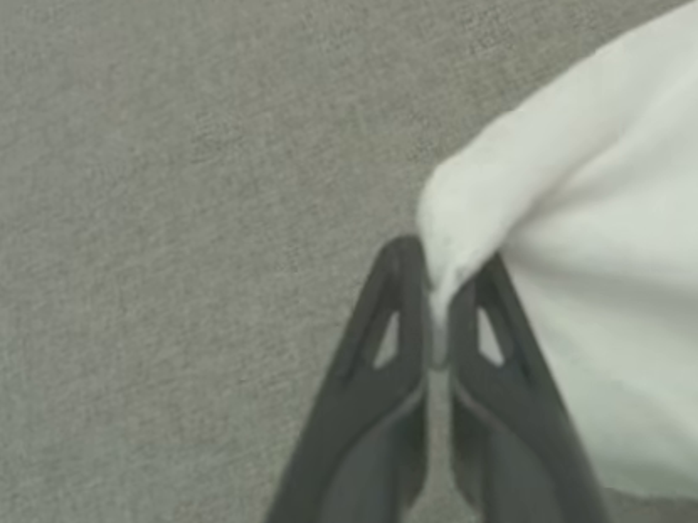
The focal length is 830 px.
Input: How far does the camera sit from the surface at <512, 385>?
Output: Around 7.9 centimeters.
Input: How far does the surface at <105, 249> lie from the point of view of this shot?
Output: 25.8 centimeters, roughly.
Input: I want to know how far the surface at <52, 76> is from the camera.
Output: Around 29.5 centimeters.
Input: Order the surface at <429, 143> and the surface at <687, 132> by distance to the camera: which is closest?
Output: The surface at <687, 132> sits closer.
